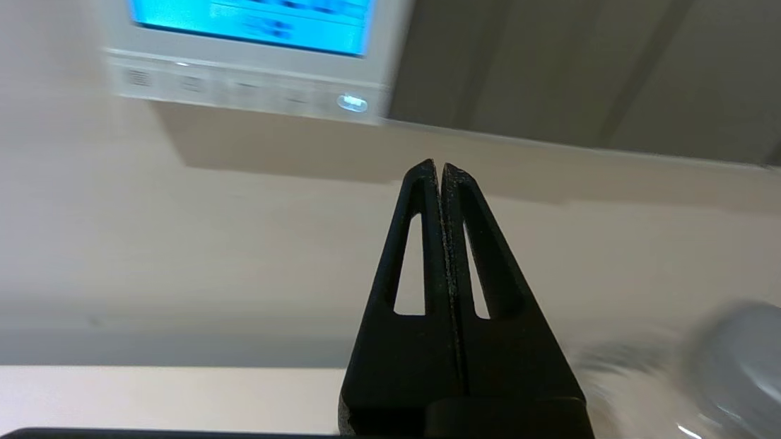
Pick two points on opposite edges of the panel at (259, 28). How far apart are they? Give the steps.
Actual size ≈ 8.7 cm
Edges: (100, 28), (406, 28)
Size in the image = 406 - 100 = 306 px
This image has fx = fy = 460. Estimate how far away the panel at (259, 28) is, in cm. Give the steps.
Depth = focal length · actual size / size in the image = 460 · 8.7 / 306 = 13.1 cm
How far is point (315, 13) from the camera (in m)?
0.132
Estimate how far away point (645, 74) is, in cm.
15.8
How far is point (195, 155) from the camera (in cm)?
18.6
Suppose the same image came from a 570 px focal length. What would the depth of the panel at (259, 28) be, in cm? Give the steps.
Depth = focal length · actual size / size in the image = 570 · 8.7 / 306 = 16.2 cm
